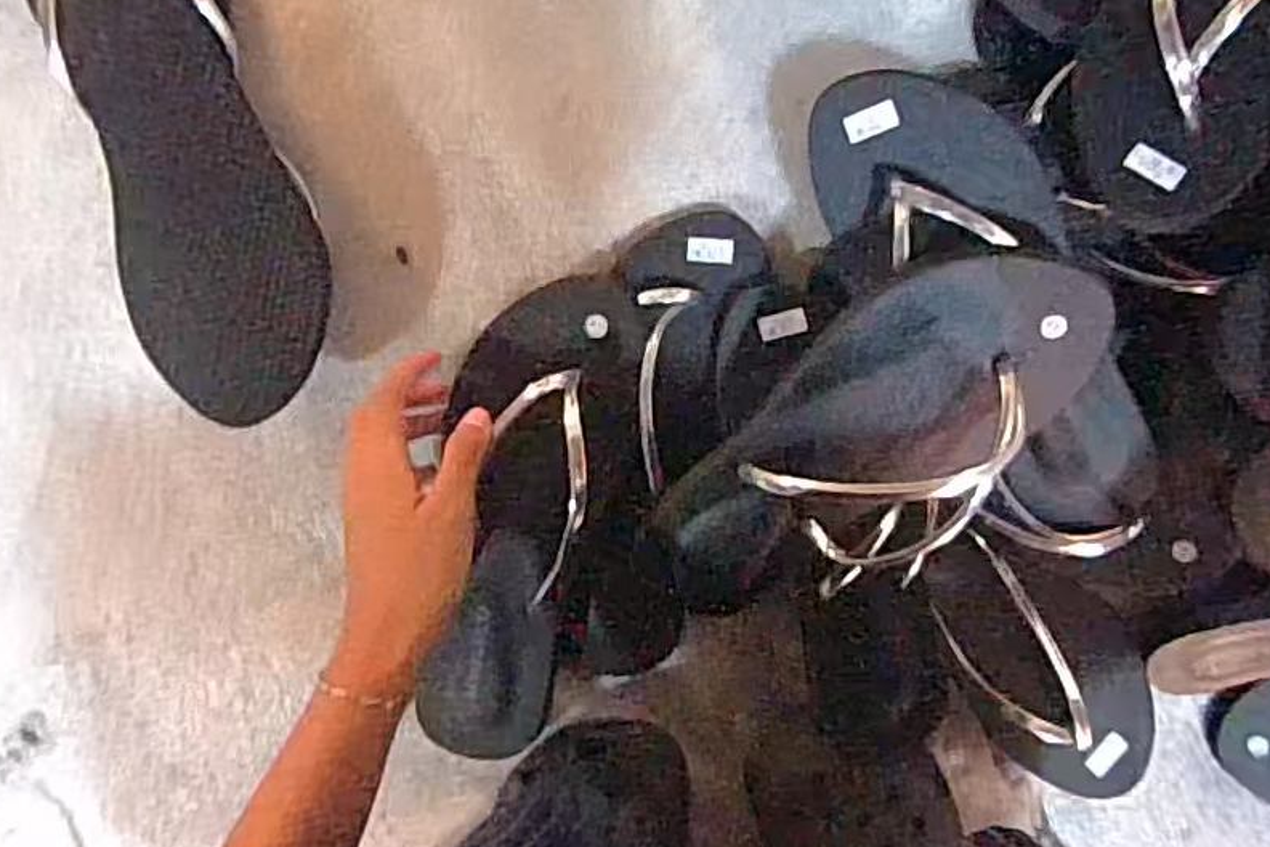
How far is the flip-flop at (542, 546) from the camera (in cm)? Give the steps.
Edge pixels: (558, 278), (506, 760)
True size ≈ 24.0 cm
Apparent size = √((558 − 506)² + (760 − 278)²) = 485 px
Focal length ≈ 970 px
Depth = focal length × true size ÷ apparent size = 970 × 24.0 ÷ 485 = 48.0 cm
